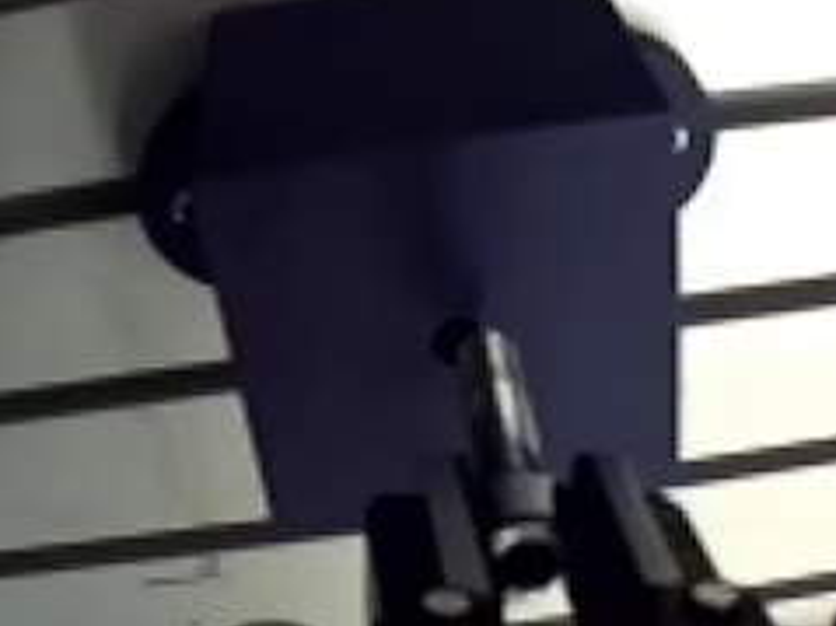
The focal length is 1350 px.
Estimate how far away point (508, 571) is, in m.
0.170
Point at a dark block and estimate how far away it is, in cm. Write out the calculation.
Location: (442, 169)
Edge pixels: (216, 282), (672, 208)
Span in pixels = √((672 − 216)² + (282 − 208)²) = 462 px
Actual span ≈ 7.2 cm
Depth = focal length × actual span ÷ span in pixels = 1350 × 7.2 ÷ 462 = 21.0 cm
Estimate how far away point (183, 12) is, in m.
0.258
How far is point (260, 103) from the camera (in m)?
0.218
